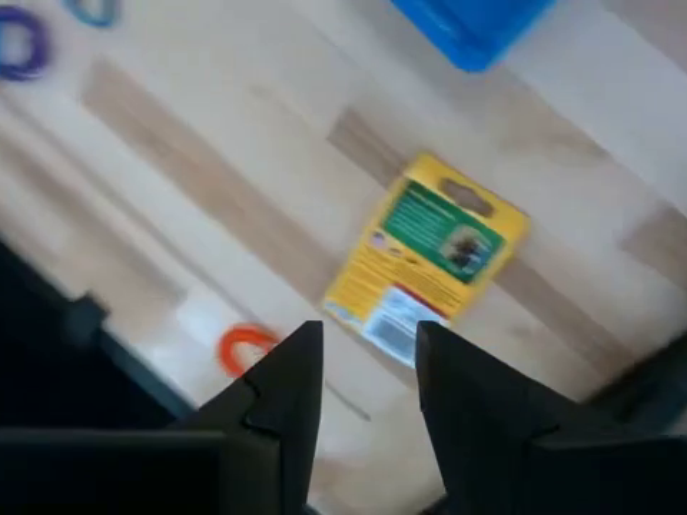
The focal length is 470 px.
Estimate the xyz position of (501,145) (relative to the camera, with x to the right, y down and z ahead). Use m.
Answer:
(0.083, -0.059, 0.247)

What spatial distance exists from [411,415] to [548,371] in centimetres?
9.2

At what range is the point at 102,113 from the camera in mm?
304

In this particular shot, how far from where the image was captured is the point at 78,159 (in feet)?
1.055

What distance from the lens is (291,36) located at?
0.257 m

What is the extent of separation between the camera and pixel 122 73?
291 mm

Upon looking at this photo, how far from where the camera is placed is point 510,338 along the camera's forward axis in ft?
0.915

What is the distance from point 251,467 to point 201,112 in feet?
0.908

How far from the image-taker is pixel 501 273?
0.268 m

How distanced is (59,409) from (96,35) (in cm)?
30.0

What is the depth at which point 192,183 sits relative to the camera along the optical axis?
30.3 cm

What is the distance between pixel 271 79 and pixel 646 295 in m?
0.238

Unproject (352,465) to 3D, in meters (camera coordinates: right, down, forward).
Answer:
(0.007, 0.153, 0.341)

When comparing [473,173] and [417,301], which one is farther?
[417,301]

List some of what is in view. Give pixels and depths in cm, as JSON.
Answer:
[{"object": "yellow-and-green packet", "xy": [432, 258], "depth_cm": 26.5}]

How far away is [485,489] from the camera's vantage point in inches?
2.77

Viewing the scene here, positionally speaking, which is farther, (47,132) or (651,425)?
(47,132)

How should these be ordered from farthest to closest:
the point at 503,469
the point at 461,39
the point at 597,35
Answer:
the point at 597,35 > the point at 461,39 > the point at 503,469
